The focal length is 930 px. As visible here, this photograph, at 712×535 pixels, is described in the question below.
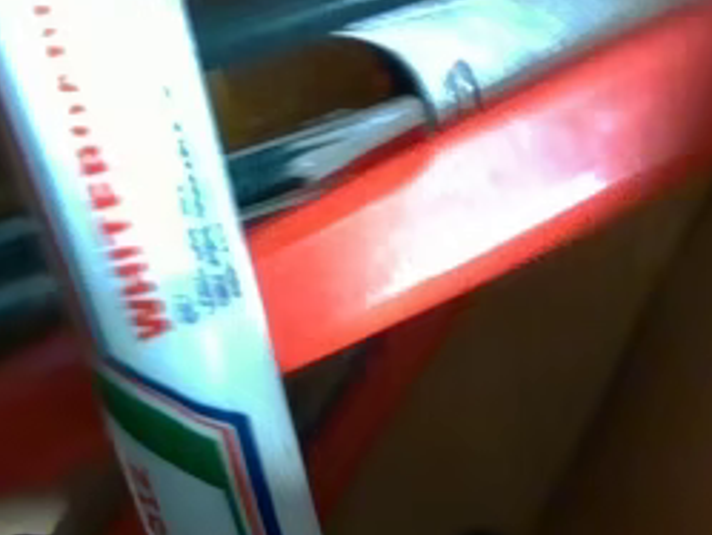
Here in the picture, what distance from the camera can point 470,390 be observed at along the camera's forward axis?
13.9 centimetres

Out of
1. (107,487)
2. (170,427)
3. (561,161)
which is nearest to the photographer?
(170,427)

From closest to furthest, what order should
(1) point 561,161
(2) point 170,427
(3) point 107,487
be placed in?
(2) point 170,427
(1) point 561,161
(3) point 107,487

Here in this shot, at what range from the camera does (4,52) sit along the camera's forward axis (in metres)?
0.064

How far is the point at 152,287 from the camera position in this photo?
2.78 inches

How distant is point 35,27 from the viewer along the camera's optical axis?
0.206 feet

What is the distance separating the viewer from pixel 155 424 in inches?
2.99

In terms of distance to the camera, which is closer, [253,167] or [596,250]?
[253,167]

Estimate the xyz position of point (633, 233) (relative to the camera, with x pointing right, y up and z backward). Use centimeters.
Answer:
(3.8, 0.5, -13.4)

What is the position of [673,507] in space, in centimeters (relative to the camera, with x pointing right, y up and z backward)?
(3.9, -3.0, -12.3)

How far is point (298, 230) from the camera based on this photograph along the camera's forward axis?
0.087 m

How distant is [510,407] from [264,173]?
6.5 cm

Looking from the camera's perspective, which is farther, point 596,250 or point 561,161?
point 596,250

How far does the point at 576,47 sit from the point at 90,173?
5.5cm

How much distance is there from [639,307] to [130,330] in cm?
8.7

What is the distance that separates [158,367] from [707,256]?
8.4 cm

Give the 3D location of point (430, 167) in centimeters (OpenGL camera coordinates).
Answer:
(0.7, 1.0, -9.1)

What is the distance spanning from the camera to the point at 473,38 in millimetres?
97

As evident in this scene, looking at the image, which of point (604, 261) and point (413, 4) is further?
point (604, 261)

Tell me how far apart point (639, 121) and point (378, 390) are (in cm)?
4.7

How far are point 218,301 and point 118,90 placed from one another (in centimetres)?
1.9

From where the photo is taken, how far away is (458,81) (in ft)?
0.310

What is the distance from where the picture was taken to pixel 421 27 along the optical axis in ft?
0.317
